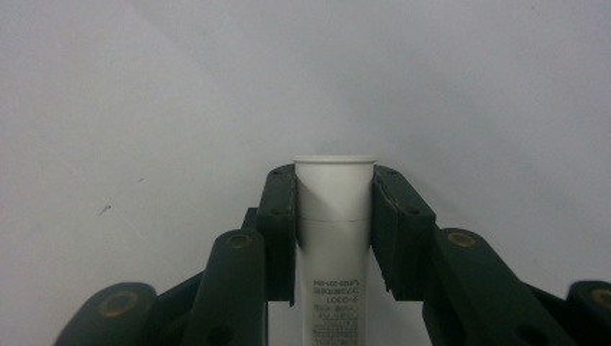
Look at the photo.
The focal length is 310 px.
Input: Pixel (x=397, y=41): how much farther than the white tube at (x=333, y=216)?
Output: about 3.8 centimetres
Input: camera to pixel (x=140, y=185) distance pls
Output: about 12.7 centimetres
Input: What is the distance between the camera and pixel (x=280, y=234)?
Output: about 7.3 centimetres
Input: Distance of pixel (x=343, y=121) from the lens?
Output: about 12.5 centimetres
